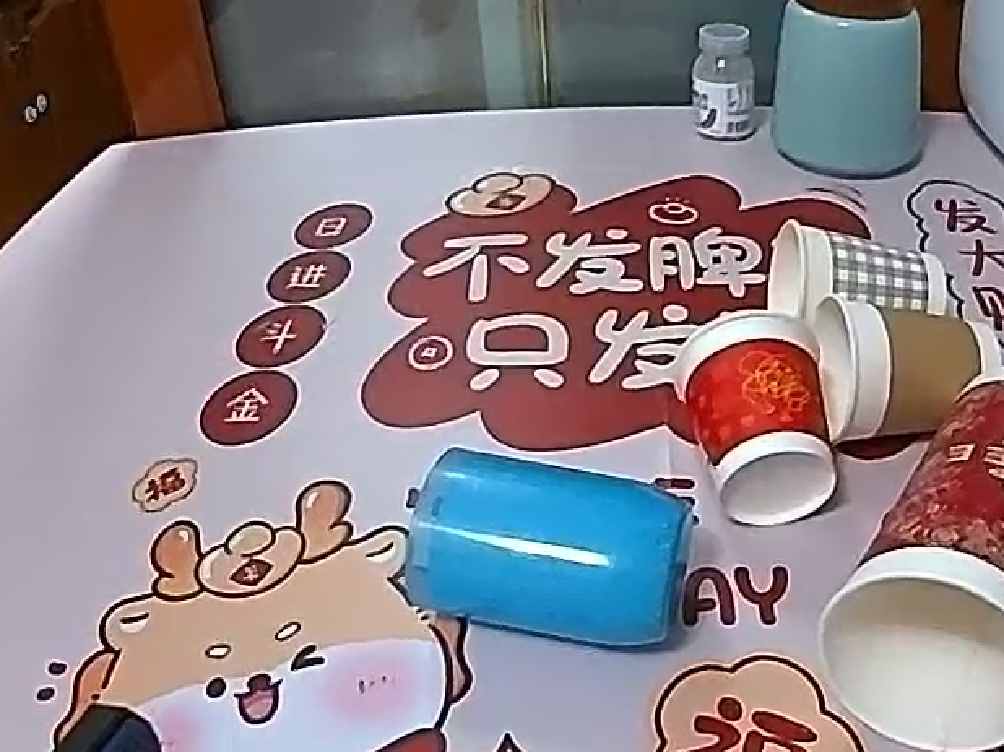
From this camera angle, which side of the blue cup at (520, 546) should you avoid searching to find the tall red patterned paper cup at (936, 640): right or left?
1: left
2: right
1

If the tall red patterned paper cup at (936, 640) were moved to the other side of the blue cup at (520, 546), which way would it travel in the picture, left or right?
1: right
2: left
2

